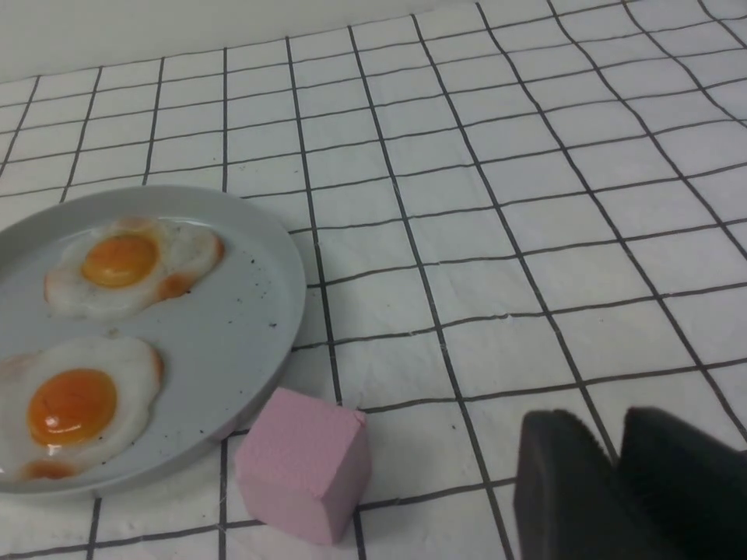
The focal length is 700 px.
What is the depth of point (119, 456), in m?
0.280
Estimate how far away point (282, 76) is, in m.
0.501
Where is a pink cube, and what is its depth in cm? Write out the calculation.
Location: (303, 463)
Edge pixels: (275, 527), (331, 404)
Span in the image = sqrt((331 - 275)^2 + (527 - 404)^2) = 135 px
True span ≈ 4.8 cm
Depth = focal length * true span / span in the image = 700 * 4.8 / 135 = 24.9 cm
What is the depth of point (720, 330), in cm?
28.8
